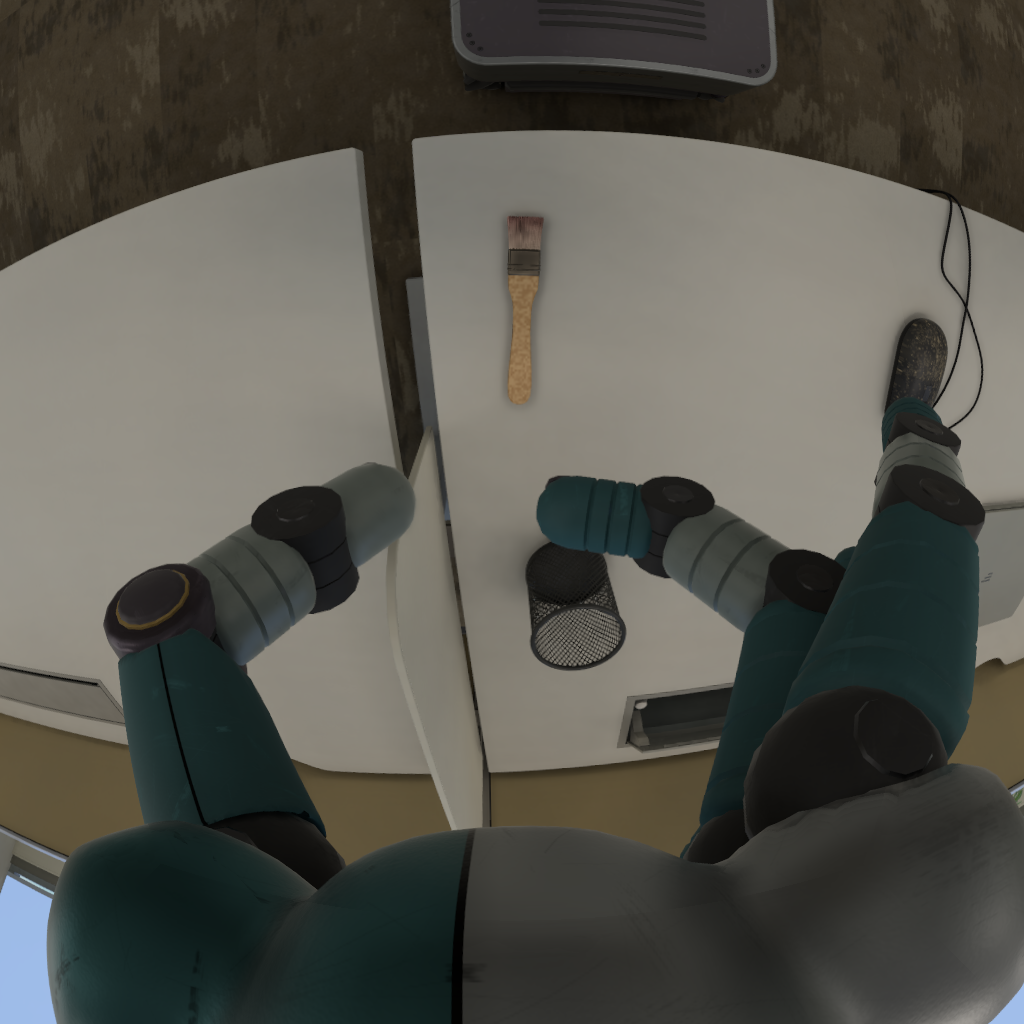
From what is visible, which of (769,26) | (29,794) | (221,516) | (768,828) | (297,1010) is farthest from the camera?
(29,794)

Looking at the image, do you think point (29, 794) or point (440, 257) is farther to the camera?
point (29, 794)

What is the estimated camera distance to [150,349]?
36.3cm

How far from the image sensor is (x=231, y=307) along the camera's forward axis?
35.3cm

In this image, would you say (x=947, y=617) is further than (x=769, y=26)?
No

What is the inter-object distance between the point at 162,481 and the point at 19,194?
4.262 ft

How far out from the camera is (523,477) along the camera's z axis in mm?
451

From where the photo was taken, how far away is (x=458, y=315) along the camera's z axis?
1.219 ft

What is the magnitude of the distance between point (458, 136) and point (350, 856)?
855 mm

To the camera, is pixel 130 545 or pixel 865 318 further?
pixel 130 545

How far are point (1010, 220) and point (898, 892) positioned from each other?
1.90 m

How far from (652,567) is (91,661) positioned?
0.84 meters

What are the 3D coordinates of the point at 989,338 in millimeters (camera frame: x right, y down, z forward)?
(516, -187, 371)

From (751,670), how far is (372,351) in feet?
1.18

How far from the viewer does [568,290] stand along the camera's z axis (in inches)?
14.32

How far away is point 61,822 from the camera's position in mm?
571

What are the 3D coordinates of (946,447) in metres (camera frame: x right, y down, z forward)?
(0.134, -0.020, 0.120)

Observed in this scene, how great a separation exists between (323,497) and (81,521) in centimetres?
52.5

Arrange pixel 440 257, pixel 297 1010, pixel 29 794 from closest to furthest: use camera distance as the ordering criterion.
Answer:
pixel 297 1010 < pixel 440 257 < pixel 29 794

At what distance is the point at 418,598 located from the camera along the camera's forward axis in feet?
1.09

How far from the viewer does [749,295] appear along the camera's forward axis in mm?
365

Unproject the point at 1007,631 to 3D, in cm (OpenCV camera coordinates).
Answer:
(96.7, 23.3, 66.7)

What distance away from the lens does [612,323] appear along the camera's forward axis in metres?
0.38
